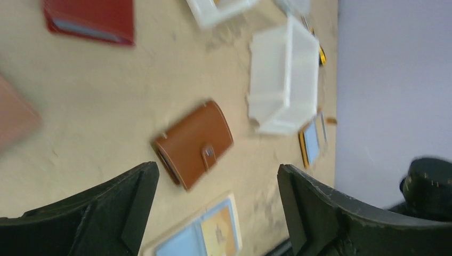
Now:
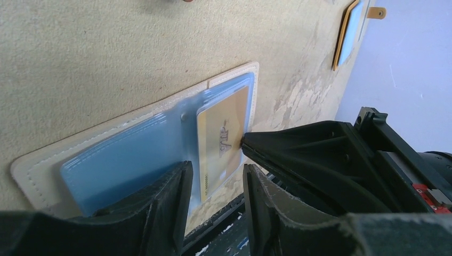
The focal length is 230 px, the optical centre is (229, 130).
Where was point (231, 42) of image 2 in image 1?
[215, 188]
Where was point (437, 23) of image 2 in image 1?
[385, 118]
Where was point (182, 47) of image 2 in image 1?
[191, 199]
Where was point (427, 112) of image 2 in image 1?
hidden
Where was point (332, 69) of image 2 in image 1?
[305, 168]
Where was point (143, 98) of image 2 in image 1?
[178, 223]
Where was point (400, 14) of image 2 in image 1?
[358, 114]
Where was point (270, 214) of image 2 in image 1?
on the gripper
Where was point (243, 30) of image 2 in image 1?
[220, 180]
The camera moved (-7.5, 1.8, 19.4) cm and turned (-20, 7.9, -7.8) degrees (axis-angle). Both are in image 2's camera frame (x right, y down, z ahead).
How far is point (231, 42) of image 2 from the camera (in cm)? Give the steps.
Match in image 1: (215, 188)
Lens distortion: small
Without the rotation = (215, 188) rotated by (20, -7.9, 7.8) degrees = (181, 102)
Disparity in y = 102 − 42 = 60 px
Pixels from centre = 102 − 130 = -28 px
Depth = (focal length × move down − pixels from centre × move ahead) / disparity = (230 × 1.8 − (-28) × 19.4) / 60 = (414 − (-543.2)) / 60 = 957.2 / 60 = 16.0 cm
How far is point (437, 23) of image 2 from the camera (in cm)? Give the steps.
Match in image 1: (385, 118)
Lens distortion: small
Without the rotation = (385, 118) rotated by (20, -7.9, 7.8) degrees = (356, 57)
Disparity in x = 356 − 437 = -81 px
Pixels from centre = 356 − 229 = 127 px
Depth = (focal length × move right − pixels from centre × move ahead) / disparity = (230 × (-7.5) − 127 × 19.4) / (-81) = (-1725 − 2463.8) / (-81) = -4188.8 / (-81) = 51.7 cm
